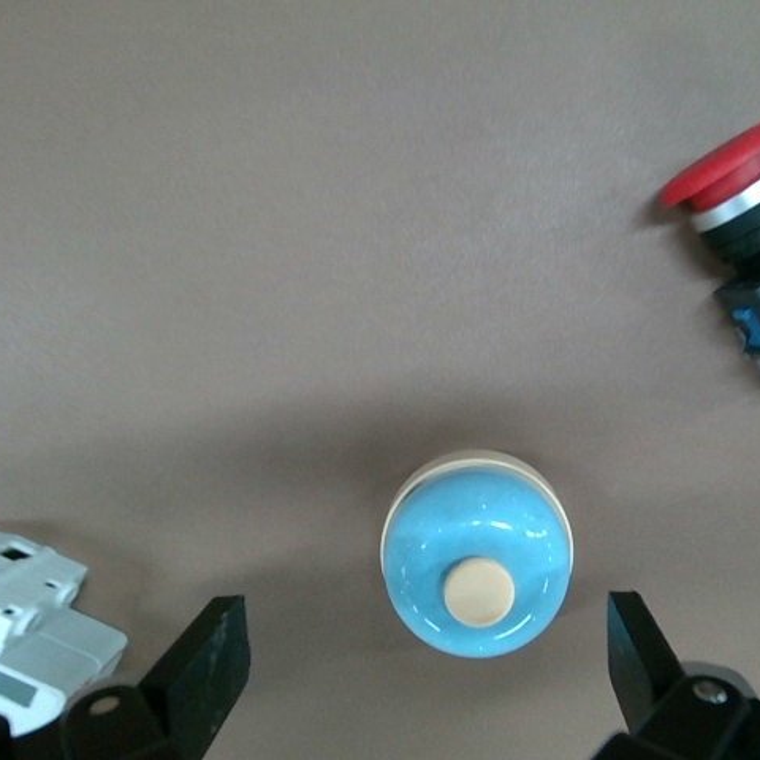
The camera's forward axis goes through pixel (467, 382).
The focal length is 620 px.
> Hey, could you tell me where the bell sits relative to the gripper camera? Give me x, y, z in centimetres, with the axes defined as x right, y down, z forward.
(0.3, 5.3, 17.1)
